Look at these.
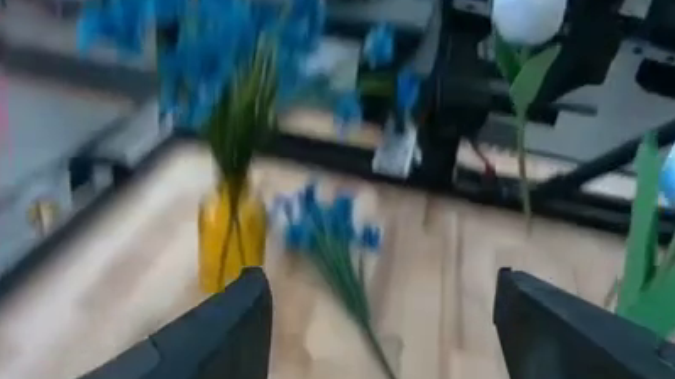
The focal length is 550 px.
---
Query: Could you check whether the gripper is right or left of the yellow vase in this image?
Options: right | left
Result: right
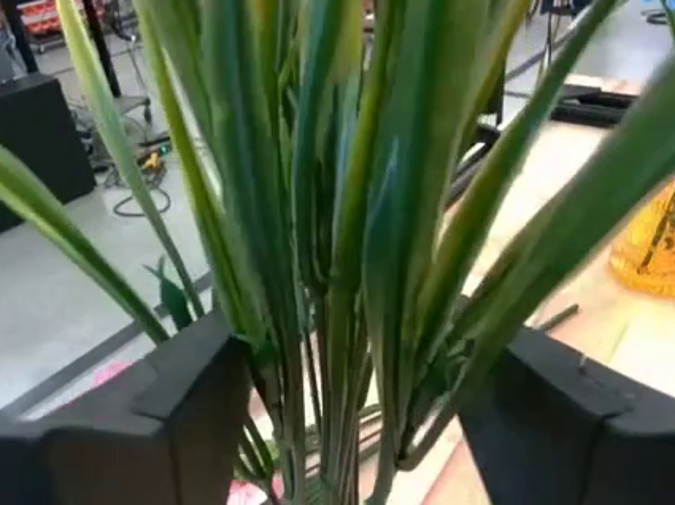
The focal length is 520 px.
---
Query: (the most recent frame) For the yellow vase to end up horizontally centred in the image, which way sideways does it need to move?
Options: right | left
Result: left
